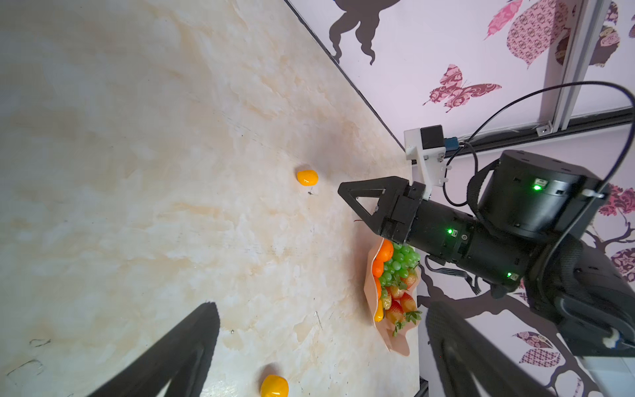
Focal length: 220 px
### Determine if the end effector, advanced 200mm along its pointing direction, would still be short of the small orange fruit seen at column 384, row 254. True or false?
true

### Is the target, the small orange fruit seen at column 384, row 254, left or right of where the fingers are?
From what I can see, right.

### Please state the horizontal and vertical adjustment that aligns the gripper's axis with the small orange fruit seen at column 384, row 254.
The gripper should go 130mm right and 216mm down.

